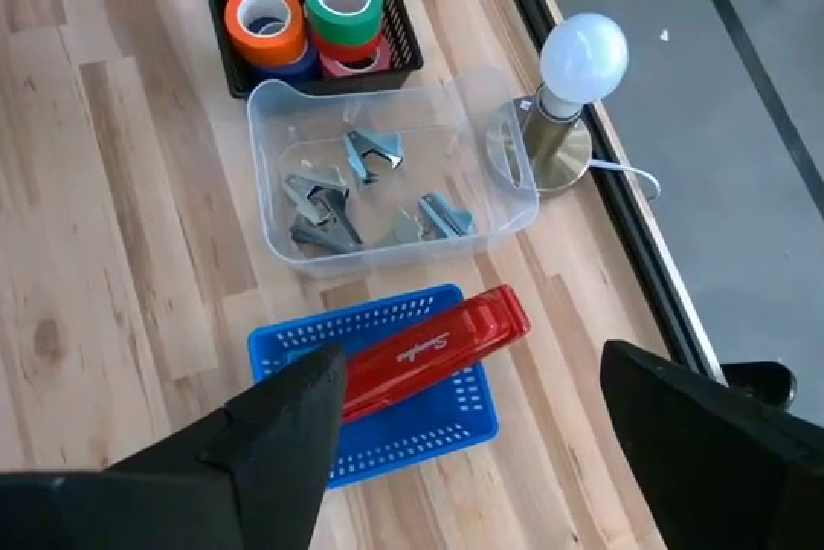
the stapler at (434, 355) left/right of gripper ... left
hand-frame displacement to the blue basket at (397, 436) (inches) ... left: 1.6, then down: 7.6, then forward: 8.5
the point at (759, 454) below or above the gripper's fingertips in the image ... below
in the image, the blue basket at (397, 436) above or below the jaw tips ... below
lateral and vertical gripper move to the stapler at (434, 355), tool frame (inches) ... left: 0.5, then down: 3.8
